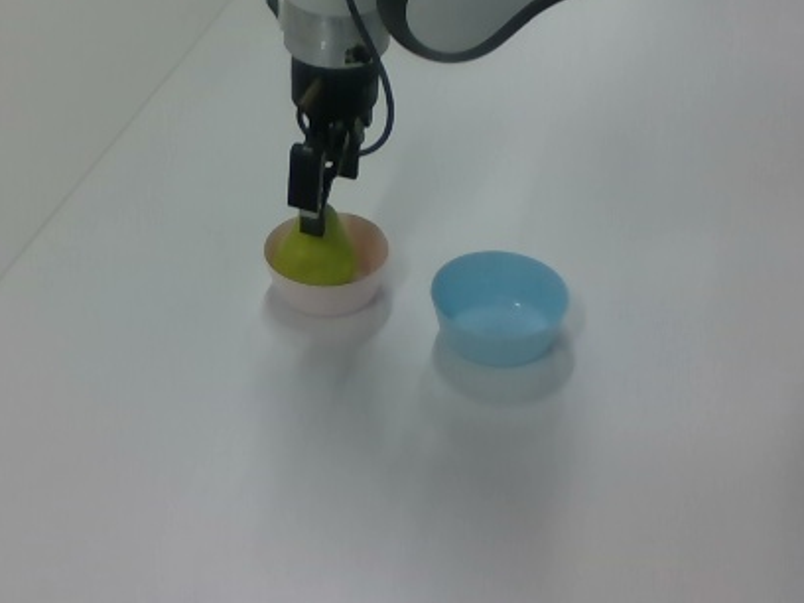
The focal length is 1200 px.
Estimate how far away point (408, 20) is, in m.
0.822
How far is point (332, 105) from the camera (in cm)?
98.0
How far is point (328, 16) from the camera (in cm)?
92.2
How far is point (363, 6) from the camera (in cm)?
92.0
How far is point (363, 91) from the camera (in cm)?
97.9
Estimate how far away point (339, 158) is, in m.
1.020
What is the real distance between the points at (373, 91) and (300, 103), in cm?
6.1
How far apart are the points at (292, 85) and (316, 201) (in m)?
0.099
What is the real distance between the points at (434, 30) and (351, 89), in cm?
16.2
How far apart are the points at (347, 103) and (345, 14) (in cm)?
8.6
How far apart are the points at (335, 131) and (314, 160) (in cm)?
4.5
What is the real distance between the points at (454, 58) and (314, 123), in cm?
17.8
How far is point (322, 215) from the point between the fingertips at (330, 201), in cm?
5.6
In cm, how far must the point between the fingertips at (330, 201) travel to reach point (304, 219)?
6.1
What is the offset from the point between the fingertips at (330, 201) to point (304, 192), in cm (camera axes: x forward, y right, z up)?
-7.0, -2.7, 0.7
